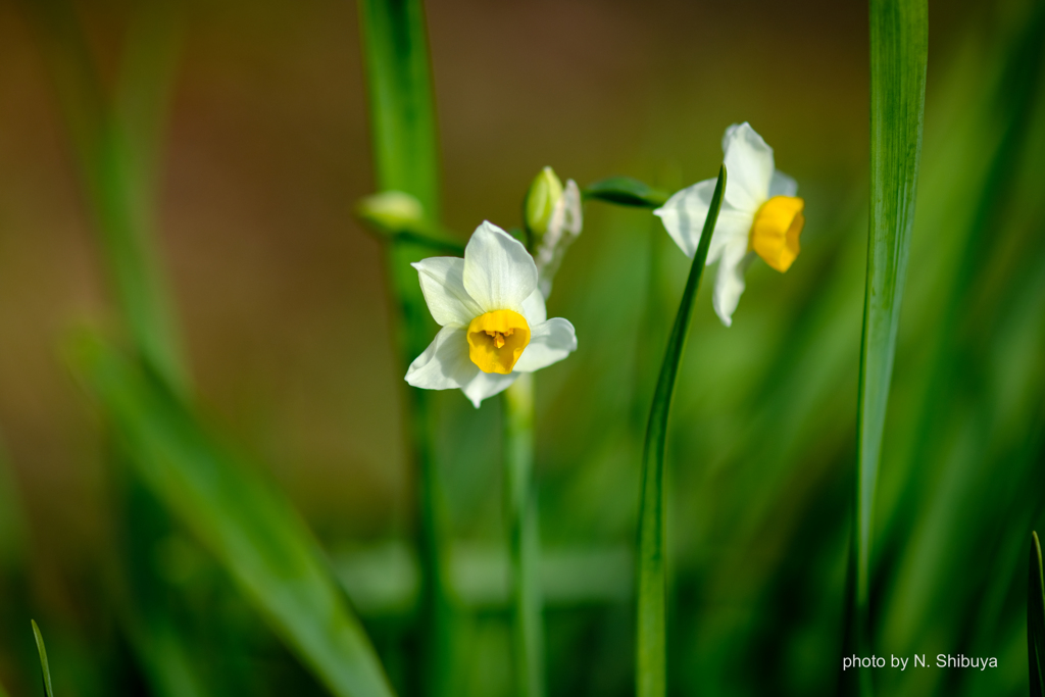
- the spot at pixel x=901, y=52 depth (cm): 12.4
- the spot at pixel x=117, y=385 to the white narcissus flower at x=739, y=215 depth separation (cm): 3.7
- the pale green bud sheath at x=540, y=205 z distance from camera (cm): 15.1
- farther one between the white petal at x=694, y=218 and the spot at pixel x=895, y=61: white petal at x=694, y=218
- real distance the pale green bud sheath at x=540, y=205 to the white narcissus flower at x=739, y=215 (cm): 4.1
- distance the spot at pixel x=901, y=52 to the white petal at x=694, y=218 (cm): 4.5
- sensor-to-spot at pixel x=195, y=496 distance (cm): 18.0
